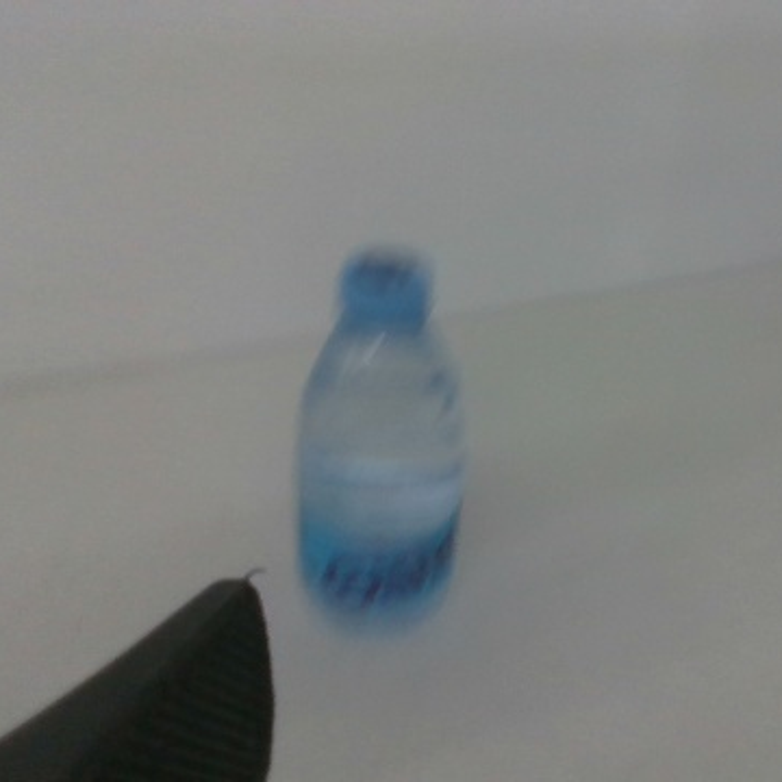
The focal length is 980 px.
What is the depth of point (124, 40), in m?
0.463
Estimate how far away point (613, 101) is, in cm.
61.5
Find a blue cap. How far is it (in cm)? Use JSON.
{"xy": [387, 279], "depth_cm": 33.6}
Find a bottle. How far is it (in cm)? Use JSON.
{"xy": [383, 452], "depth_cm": 36.0}
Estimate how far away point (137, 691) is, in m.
0.089
